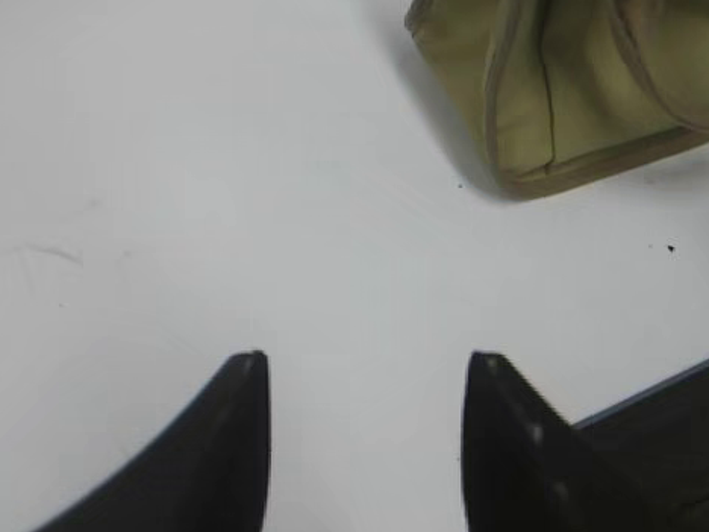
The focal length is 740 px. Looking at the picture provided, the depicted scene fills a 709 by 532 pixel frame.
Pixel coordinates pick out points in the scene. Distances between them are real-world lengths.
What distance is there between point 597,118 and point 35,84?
274 mm

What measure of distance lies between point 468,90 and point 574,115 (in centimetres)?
5.2

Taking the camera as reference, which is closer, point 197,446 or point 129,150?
point 197,446

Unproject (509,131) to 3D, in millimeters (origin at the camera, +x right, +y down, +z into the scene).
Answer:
(69, -60, 330)

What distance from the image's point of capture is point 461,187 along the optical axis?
0.344 metres

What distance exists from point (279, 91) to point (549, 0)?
140mm

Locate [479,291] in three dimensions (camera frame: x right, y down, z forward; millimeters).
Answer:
(53, 11, 317)

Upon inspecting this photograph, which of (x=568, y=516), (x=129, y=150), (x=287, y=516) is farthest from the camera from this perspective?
(x=129, y=150)

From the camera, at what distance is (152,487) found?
81 mm

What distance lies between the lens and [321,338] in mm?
306

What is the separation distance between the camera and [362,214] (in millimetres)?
334

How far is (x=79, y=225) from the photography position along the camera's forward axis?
325 millimetres

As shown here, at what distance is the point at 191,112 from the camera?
361mm

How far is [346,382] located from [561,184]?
14.2 centimetres

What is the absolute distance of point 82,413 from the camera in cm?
28.4

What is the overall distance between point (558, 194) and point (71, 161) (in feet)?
0.748

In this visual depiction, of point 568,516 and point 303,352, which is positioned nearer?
point 568,516

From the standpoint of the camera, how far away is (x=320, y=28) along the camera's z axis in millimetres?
397

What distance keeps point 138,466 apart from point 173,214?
255 mm

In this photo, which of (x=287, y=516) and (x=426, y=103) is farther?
(x=426, y=103)

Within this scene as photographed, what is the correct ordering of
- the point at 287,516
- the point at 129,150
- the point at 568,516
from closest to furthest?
the point at 568,516
the point at 287,516
the point at 129,150

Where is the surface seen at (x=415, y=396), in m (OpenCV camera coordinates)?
(0.024, 0.050, 0.295)

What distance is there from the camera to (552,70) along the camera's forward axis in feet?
1.056
